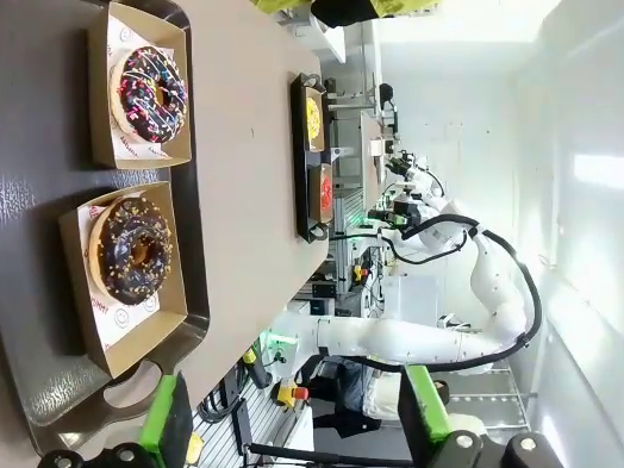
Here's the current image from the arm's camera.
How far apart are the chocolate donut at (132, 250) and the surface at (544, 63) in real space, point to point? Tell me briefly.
Straight-line distance, the chocolate donut at (132, 250) to the surface at (544, 63): 4.40 meters.
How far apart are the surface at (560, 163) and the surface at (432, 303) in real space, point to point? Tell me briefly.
Straight-line distance, the surface at (560, 163) to the surface at (432, 303): 1.86 meters.
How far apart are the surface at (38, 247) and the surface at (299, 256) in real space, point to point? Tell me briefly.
Straight-line distance, the surface at (38, 247) to the surface at (299, 256): 0.71 meters.
